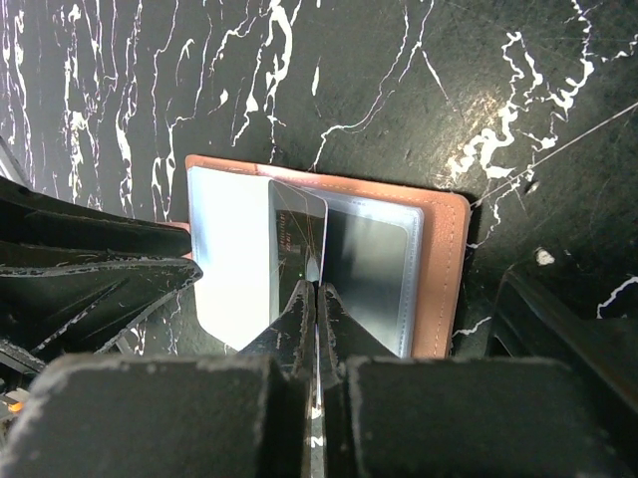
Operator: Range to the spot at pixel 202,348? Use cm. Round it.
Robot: That's 26 cm.
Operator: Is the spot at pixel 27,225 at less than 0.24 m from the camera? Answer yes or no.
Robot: yes
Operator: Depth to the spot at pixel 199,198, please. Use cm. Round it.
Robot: I'd estimate 21 cm.
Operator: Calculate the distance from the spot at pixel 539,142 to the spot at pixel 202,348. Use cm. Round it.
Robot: It's about 23 cm.
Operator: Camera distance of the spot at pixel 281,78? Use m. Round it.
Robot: About 0.16 m.
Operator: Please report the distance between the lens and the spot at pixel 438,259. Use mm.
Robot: 127 mm, roughly.
